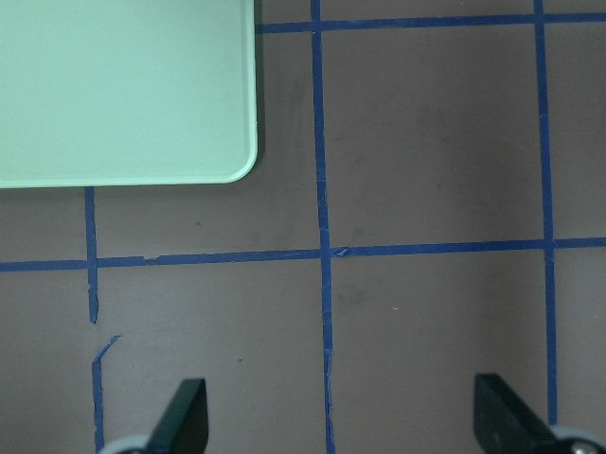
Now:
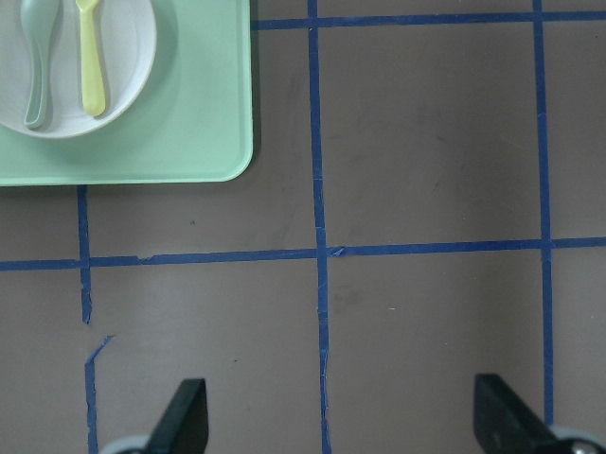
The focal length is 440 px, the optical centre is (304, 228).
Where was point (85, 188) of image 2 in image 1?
[93, 190]
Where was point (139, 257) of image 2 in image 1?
[146, 258]
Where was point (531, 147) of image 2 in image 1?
[533, 147]
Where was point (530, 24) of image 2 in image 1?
[532, 26]
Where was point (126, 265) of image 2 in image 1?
[132, 265]
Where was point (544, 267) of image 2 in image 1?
[547, 267]
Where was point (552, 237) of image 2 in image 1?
[555, 238]
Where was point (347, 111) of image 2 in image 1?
[350, 113]
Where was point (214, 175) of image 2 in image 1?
[219, 176]
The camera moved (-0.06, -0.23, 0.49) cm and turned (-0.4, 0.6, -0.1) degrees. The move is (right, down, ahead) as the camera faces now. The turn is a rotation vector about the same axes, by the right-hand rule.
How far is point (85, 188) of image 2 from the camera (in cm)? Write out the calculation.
Same point in image 1: (93, 190)
Lens distortion: small
With the camera's turn undone = (93, 190) rotated by (0.4, -0.6, 0.1) degrees = (87, 186)
Disparity in x = 87 - 85 = 2 px, too small to triangulate
Estimated depth: about 45.5 cm
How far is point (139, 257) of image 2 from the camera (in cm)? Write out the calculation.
Same point in image 1: (146, 258)
Lens distortion: small
With the camera's turn undone = (146, 258) rotated by (0.4, -0.6, 0.1) degrees = (141, 255)
Disparity in x = 141 - 139 = 2 px, too small to triangulate
Estimated depth: about 45.9 cm
